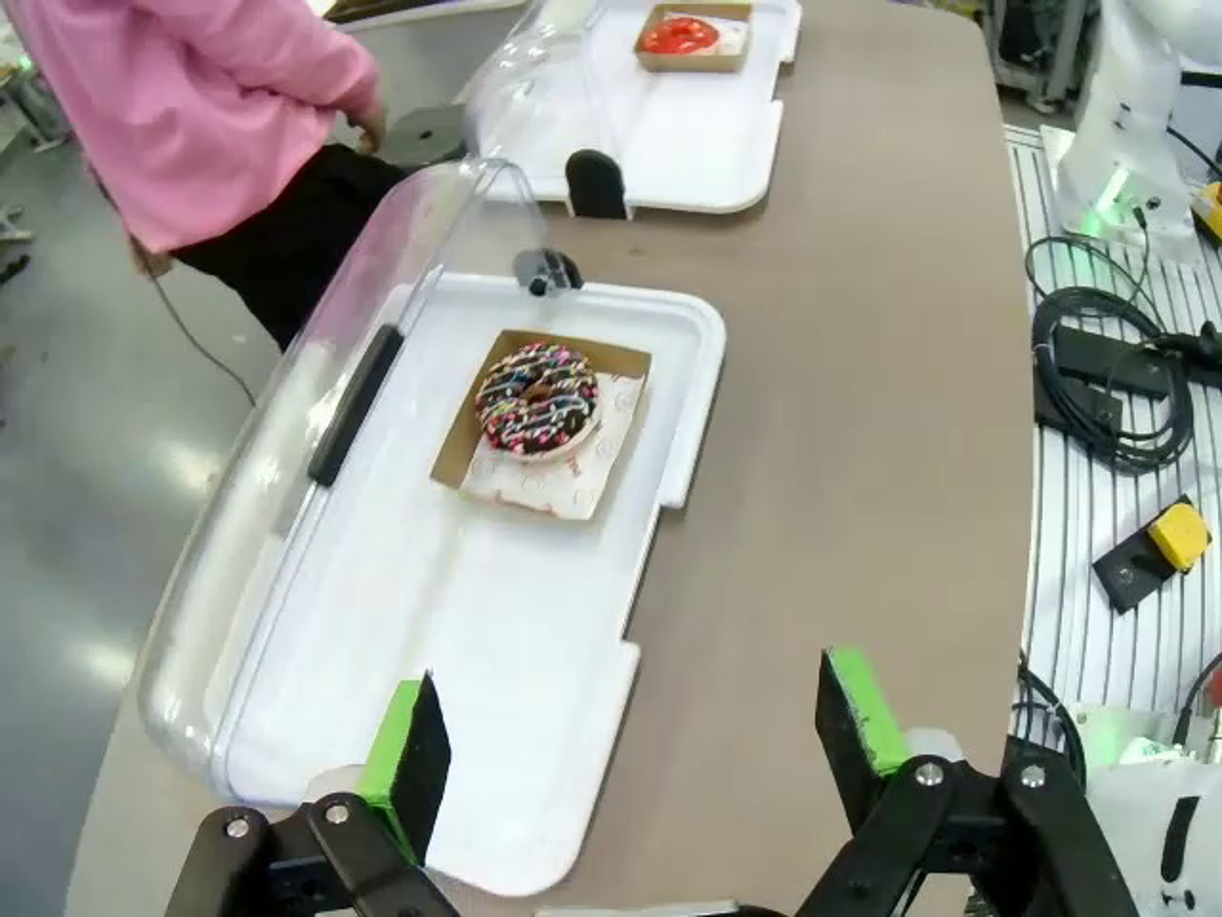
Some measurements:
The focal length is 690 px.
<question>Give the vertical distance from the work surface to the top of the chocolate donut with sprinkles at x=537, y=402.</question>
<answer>0.049 m.</answer>
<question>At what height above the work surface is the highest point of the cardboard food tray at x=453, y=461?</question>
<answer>0.037 m.</answer>
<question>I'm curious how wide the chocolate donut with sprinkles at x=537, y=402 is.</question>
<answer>0.091 m.</answer>
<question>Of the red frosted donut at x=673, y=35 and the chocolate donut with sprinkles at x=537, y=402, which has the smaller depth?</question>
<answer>The chocolate donut with sprinkles.</answer>
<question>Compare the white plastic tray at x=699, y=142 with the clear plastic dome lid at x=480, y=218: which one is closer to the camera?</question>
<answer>The clear plastic dome lid.</answer>
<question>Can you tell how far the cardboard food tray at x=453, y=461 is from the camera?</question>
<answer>0.504 m.</answer>
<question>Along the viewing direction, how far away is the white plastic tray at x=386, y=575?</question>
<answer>0.491 m.</answer>
